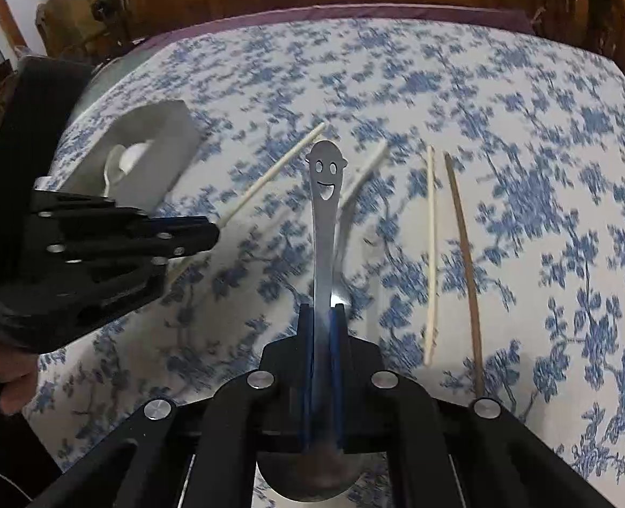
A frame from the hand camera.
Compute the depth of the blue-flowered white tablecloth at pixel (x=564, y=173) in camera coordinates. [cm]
Maybe 23.0 cm.
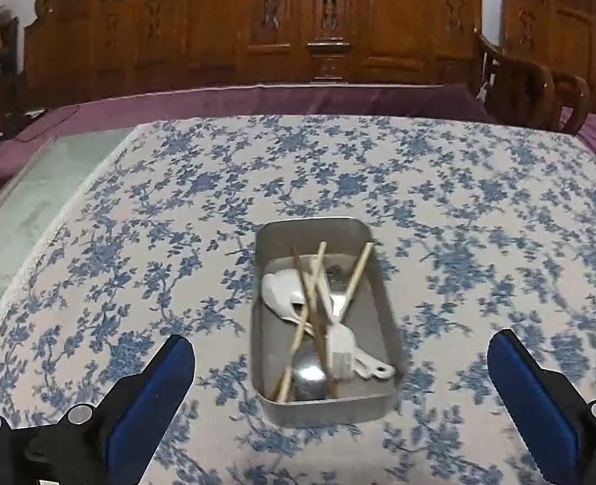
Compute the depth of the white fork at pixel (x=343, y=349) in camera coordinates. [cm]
Maybe 29.8 cm.
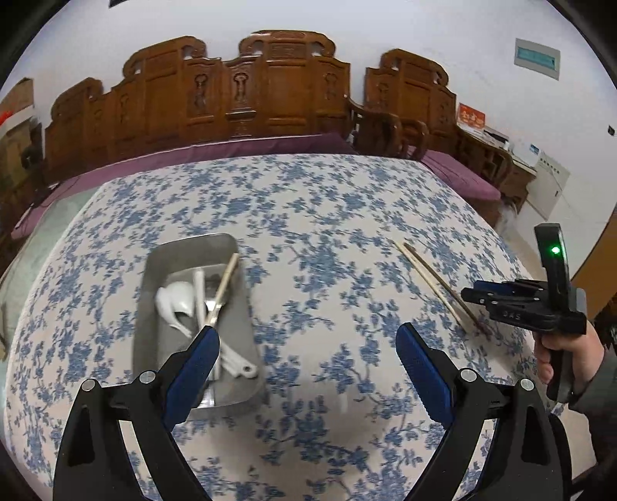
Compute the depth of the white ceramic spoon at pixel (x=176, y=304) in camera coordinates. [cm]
Maybe 24.1 cm.
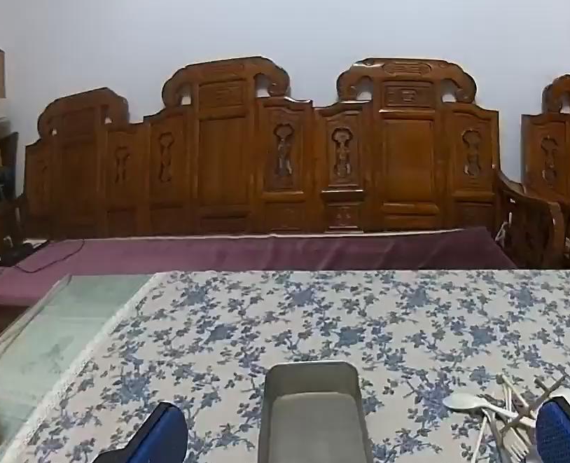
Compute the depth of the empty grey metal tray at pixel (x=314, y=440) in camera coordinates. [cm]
Maybe 48.6 cm.
